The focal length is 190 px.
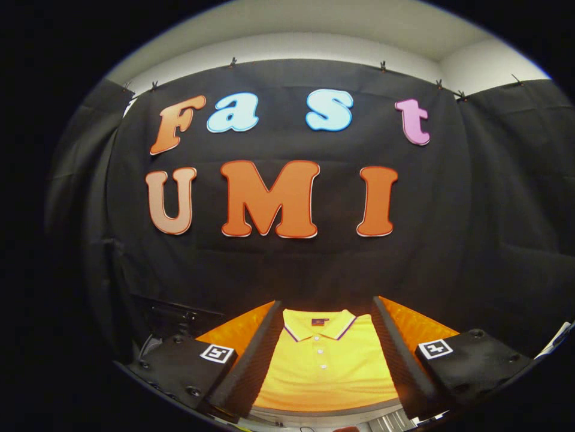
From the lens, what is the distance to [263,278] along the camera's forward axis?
77.9 centimetres

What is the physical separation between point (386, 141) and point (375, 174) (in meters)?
0.19

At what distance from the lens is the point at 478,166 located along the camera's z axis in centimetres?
59.4

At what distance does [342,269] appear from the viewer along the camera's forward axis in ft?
2.47

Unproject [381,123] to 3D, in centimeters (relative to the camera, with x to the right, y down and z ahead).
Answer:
(38.9, -48.0, 68.6)

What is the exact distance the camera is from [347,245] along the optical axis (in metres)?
0.74

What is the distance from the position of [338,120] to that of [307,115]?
133mm

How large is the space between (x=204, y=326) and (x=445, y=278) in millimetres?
1128

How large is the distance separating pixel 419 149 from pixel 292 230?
2.340 ft

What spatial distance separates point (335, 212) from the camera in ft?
2.39

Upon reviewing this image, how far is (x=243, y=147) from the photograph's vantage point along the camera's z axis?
73.4cm

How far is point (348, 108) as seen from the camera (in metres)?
0.70

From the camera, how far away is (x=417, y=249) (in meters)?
0.72

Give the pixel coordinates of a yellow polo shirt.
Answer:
(327, 366)

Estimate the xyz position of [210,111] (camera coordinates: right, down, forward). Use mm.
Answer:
(-401, -559, 733)

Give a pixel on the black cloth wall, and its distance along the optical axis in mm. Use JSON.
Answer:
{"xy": [477, 240], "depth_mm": 609}
